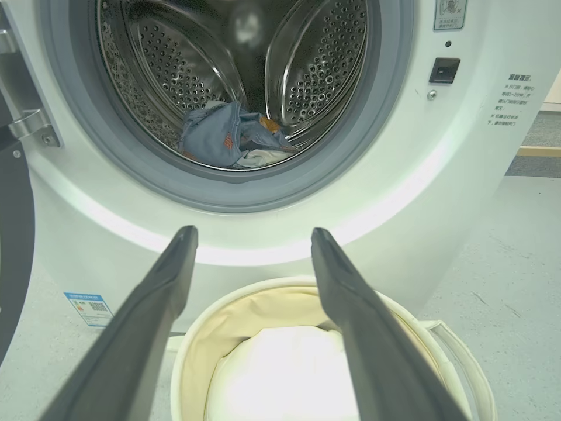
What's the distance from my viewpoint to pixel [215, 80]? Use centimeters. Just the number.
62.1
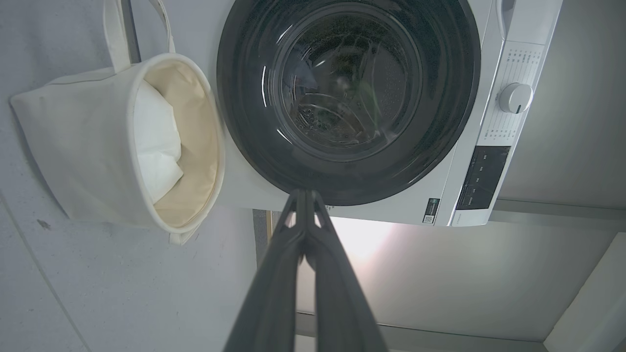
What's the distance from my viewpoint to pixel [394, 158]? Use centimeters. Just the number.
50.2
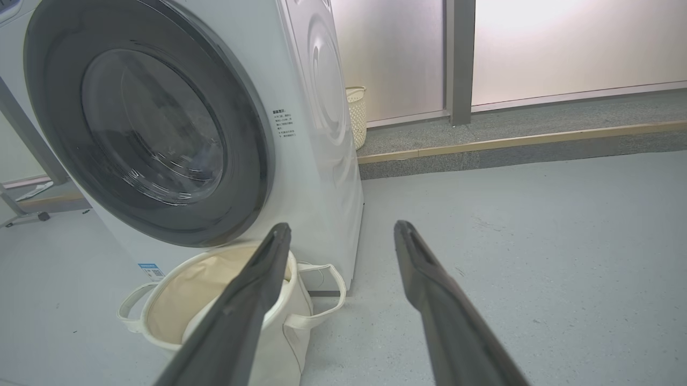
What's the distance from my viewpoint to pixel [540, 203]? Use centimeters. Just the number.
88.1
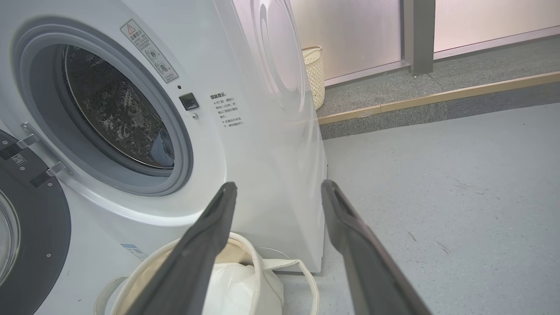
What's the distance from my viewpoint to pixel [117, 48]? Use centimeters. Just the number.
28.4
